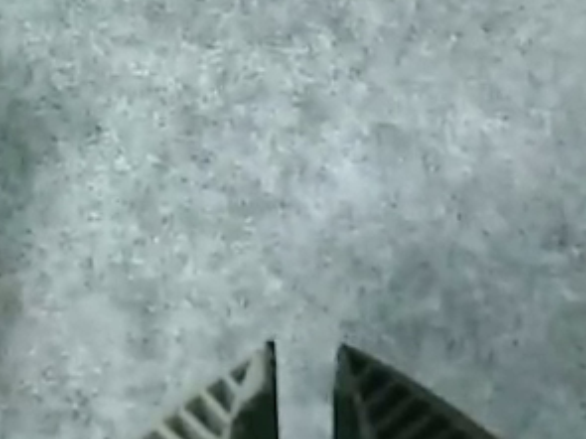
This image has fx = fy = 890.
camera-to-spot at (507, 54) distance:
15 cm
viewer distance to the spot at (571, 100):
15 cm
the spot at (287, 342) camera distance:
15 cm
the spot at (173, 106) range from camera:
16 cm
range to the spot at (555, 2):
15 cm
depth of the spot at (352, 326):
15 cm
